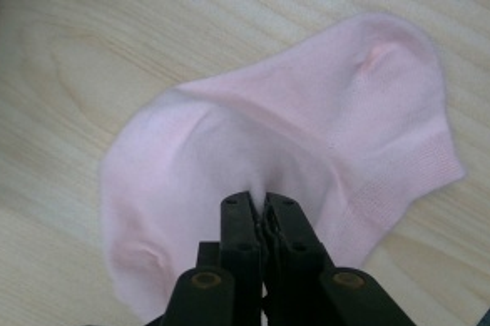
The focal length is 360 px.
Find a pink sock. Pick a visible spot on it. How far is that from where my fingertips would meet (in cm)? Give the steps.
Where the fingertips would meet: at (253, 228), depth ≈ 11.2 cm
Pink sock: at (315, 127), depth ≈ 14.3 cm
Forward = object depth − fingertip depth = 14.3 − 11.2 = 3.1 cm
Right of the fingertips ≈ 2.7 cm
Down from the fingertips ≈ -3.7 cm
Straight-line distance = √(forward² + right² + down²) = √(3.1² + 2.7² + (-3.7)²) = 5.5 cm
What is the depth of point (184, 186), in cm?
13.9
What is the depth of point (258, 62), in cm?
14.0
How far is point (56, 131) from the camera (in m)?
0.149
